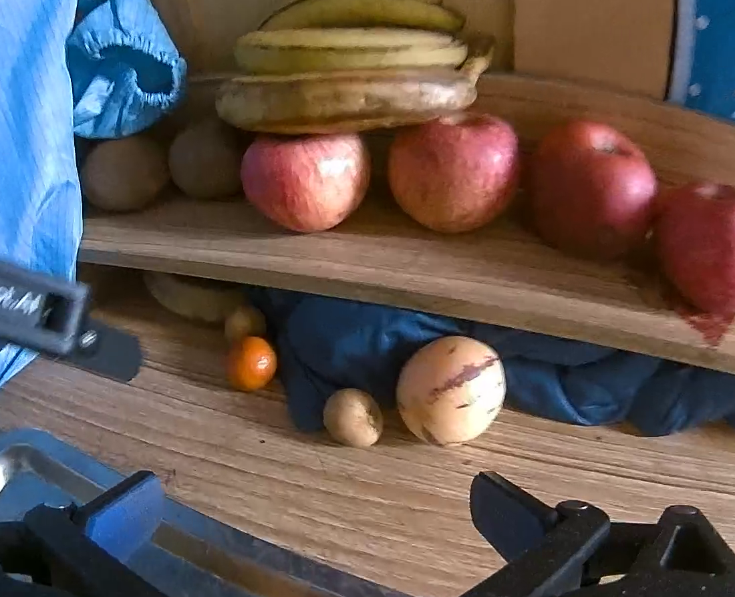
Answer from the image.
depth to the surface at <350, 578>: 6.8 inches
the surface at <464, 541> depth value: 7.7 inches
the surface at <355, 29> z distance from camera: 8.8 inches
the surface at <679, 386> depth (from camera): 8.4 inches
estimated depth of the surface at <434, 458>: 9.0 inches
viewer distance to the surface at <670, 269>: 7.9 inches
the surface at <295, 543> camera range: 7.8 inches
